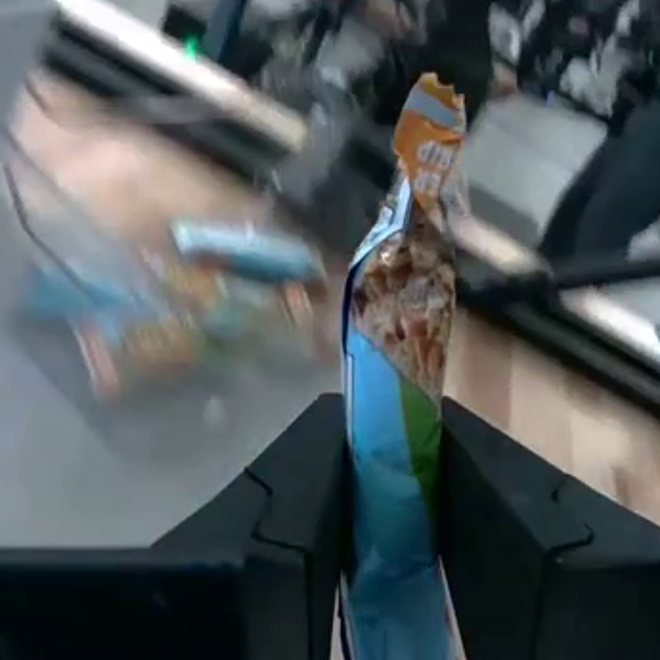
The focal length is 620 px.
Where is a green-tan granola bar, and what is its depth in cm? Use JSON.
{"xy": [408, 316], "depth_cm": 8.8}
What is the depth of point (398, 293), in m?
0.09
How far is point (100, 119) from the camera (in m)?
0.49
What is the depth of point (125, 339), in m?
0.30
